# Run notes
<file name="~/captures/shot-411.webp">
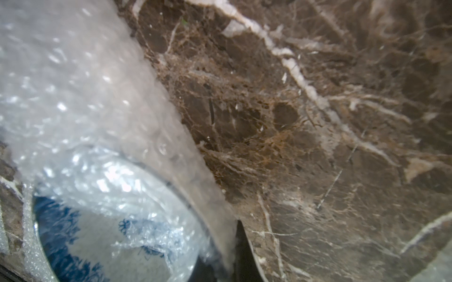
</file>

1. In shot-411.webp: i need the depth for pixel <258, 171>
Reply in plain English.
Somewhere near 11.7cm.
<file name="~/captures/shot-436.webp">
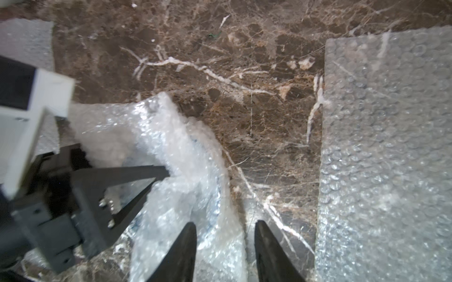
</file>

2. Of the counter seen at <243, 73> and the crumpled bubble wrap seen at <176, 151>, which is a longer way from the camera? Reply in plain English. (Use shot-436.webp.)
The counter is deeper.
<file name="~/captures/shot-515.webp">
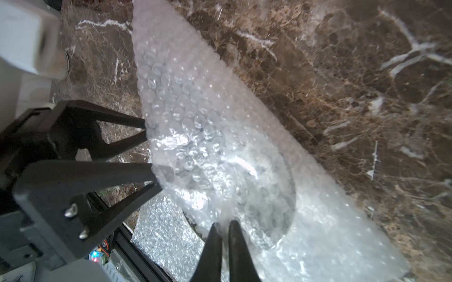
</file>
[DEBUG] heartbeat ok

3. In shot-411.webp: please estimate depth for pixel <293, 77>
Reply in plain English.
It's 9.7cm away.
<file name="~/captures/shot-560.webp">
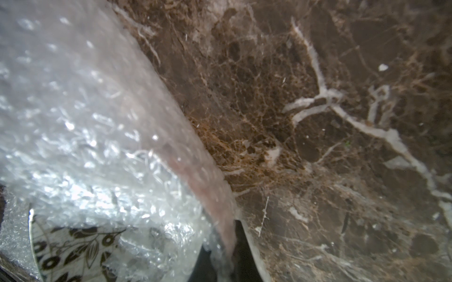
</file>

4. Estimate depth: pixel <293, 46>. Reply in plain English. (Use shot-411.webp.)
Looks like 9.3cm.
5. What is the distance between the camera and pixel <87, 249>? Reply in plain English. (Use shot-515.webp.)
The camera is 10.6cm from pixel <87, 249>.
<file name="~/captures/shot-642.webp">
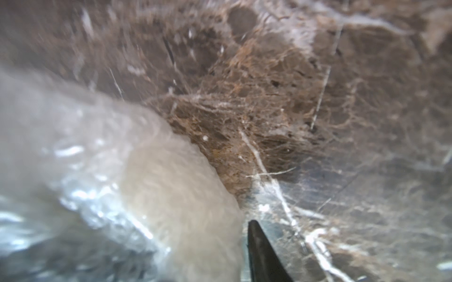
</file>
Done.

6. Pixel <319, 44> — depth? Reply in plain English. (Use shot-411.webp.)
It's roughly 9.0cm from the lens.
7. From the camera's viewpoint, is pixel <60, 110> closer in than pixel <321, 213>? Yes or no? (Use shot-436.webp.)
yes
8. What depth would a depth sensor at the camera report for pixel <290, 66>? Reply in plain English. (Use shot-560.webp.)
That's 9.8cm.
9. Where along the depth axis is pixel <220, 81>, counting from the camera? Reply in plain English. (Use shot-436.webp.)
It's about 20.1cm away.
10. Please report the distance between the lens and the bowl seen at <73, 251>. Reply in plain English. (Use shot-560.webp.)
About 11.2cm.
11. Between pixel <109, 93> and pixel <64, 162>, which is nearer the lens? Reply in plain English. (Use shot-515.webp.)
Pretty sure it's pixel <64, 162>.
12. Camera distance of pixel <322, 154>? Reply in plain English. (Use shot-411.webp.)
It's about 10.6cm away.
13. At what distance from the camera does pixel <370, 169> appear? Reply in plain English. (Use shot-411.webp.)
Depth: 10.2cm.
